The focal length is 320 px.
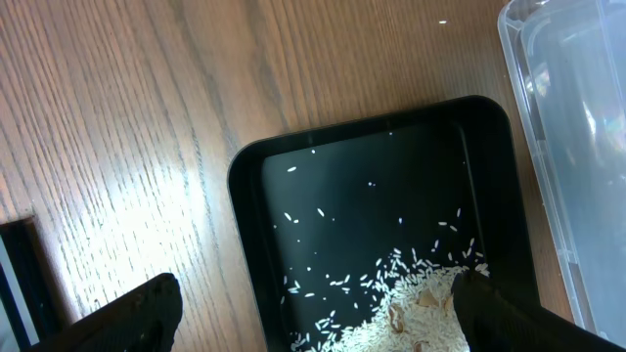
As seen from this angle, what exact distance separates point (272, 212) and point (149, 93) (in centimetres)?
12.2

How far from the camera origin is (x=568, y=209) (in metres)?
0.251

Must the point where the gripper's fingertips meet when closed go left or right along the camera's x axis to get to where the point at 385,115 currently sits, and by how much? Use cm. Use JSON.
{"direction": "right", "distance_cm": 4.6}

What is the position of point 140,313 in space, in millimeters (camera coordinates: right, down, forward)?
(-42, 33, 76)

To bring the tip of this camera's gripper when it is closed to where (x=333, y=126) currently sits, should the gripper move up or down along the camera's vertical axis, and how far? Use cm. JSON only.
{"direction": "up", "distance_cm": 6.6}

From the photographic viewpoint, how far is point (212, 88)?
22.8 centimetres

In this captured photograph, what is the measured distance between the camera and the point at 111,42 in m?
0.220

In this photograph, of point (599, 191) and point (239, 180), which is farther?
point (599, 191)

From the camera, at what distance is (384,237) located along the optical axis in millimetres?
242

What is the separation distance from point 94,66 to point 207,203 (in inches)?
4.88

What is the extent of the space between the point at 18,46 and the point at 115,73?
65 millimetres

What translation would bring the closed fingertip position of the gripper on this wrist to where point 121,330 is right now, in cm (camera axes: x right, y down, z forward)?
(-4.2, 0.0, -2.6)

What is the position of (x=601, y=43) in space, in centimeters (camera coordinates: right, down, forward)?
(21.8, -10.2, 24.1)

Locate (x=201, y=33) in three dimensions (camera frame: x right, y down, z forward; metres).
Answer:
(-0.081, -0.102, 0.225)

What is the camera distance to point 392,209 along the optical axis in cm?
24.2

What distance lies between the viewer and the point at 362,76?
23.8 cm

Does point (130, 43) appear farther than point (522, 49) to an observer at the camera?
No

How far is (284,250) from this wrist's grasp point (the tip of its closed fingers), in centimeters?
14.4

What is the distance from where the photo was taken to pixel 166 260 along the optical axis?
23.1cm

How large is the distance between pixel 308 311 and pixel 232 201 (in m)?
0.105

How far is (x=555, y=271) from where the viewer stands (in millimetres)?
261

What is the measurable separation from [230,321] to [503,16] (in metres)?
0.314

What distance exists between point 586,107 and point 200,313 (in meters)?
0.334

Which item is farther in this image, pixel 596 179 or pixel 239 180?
pixel 596 179

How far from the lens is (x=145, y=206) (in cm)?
22.7
